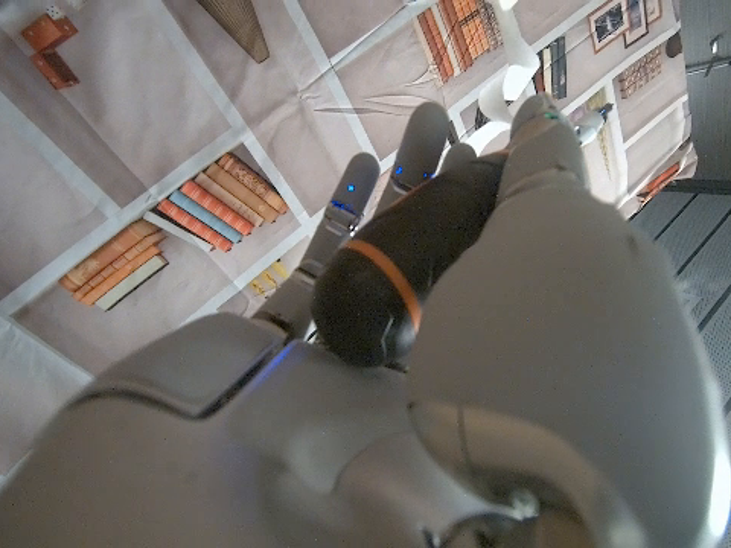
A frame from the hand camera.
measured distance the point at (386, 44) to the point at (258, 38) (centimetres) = 19.0
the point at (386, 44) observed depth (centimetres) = 54.5
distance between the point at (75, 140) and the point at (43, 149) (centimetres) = 3.2
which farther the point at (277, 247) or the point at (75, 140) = point at (277, 247)
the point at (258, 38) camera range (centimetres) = 48.8
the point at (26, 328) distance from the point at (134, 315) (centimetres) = 11.1
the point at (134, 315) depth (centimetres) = 53.2
